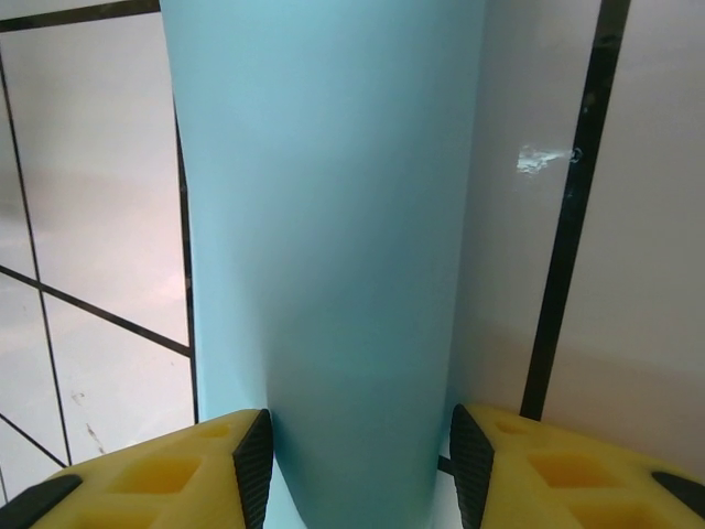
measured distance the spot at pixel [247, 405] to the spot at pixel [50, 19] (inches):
5.4
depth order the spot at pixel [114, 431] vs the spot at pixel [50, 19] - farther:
spot at pixel [114, 431]
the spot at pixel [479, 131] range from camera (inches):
3.1
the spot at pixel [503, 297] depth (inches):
3.3
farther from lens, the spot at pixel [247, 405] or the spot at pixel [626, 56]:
spot at pixel [247, 405]
